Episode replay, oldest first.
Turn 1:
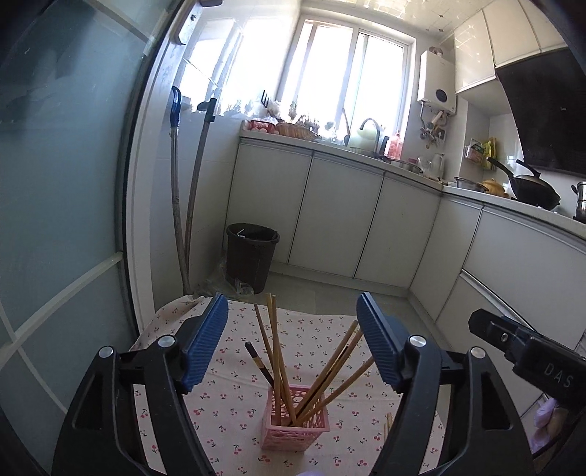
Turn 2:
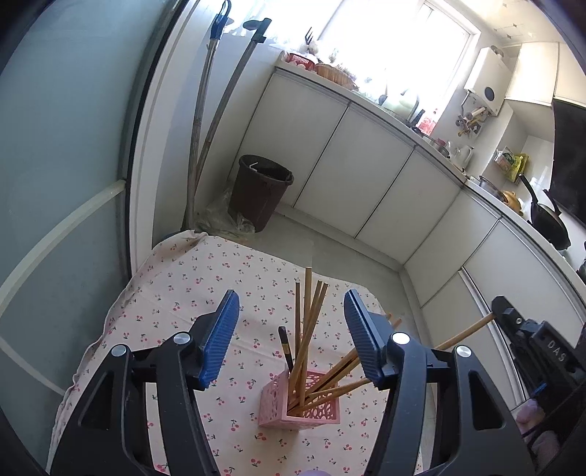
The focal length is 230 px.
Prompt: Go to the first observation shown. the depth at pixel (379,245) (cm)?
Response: 123.6 centimeters from the camera.

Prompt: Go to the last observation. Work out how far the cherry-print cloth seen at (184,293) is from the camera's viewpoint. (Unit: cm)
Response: 36.8 centimeters, roughly.

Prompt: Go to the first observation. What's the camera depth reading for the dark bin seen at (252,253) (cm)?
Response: Maybe 98.6 centimeters.

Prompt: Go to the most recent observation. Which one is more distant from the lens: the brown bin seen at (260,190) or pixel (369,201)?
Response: pixel (369,201)

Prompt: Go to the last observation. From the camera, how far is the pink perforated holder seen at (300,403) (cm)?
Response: That's 23.5 centimeters.

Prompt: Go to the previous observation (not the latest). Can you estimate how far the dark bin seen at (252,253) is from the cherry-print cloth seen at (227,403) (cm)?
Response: Best guess: 73.0 centimeters.

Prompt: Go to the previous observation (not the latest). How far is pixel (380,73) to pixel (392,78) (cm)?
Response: It comes to 12.4 centimeters.

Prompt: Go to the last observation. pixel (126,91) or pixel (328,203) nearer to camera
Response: Pixel (126,91), by the look of it.

